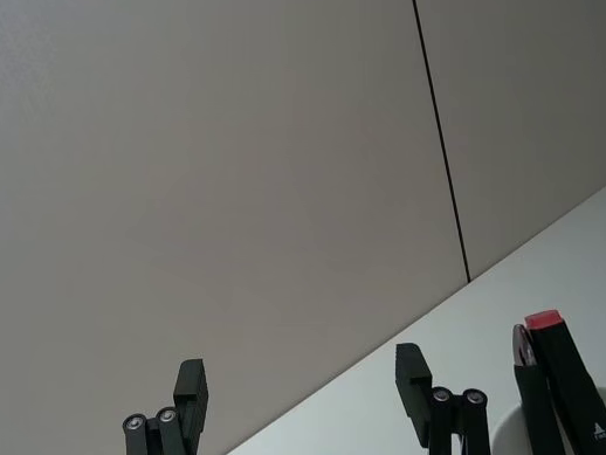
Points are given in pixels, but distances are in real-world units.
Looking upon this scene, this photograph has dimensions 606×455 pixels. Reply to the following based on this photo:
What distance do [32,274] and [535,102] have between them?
543 millimetres

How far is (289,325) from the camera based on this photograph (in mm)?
405

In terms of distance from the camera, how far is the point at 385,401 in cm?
39.6

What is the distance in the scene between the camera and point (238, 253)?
0.369m

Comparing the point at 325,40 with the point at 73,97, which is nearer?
the point at 73,97

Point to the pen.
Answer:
[576,390]

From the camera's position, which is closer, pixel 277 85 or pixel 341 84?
pixel 277 85

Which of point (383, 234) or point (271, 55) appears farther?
point (383, 234)

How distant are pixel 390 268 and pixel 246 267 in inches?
6.14

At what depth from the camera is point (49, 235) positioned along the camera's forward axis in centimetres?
29.5

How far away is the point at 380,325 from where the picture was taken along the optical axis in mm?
463

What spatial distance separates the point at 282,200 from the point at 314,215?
3.5 centimetres

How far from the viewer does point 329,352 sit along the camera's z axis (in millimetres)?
434

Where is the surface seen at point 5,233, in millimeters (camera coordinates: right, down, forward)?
(-188, 4, 281)

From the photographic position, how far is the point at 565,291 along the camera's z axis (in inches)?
18.48

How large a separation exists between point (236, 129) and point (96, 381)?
0.695ft

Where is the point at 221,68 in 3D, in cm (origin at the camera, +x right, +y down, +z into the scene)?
(-6.1, -11.9, 34.0)

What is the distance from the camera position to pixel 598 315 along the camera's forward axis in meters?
0.427
